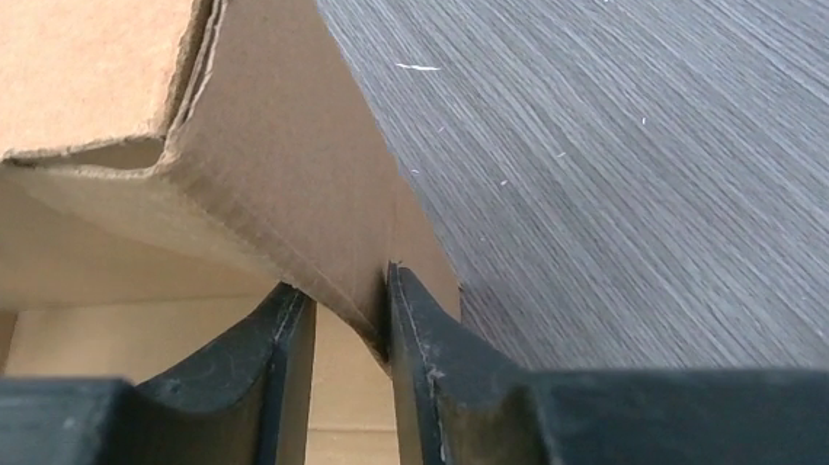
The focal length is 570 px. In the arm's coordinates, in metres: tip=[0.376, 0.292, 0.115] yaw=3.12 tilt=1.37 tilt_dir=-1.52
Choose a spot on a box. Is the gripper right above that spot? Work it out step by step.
Box: at (128, 156)
Where the gripper would land: (347, 273)
Offset right in the image ≈ -0.003 m
Offset up in the image ≈ -0.011 m (measured in the arm's xy plane; from this camera angle, the point appears above the landing spot)
Image right, in the arm's axes = (cos(yaw), sin(yaw)) = (cos(3.12), sin(3.12)) = (-1.000, 0.022)
Image up, in the arm's axes = (-sin(yaw), cos(yaw)) = (-0.022, -1.000)
Move = offset right × image right + offset up × image up = -0.003 × (-1.000, 0.022) + (-0.011) × (-0.022, -1.000) = (0.003, 0.011) m
Target = tip + move = (0.376, 0.292) + (0.003, 0.011) = (0.379, 0.303) m
Length of the move = √(0.003² + 0.011²) = 0.011 m
Lined up (within 0.02 m)? 0.011 < 0.02, so yes
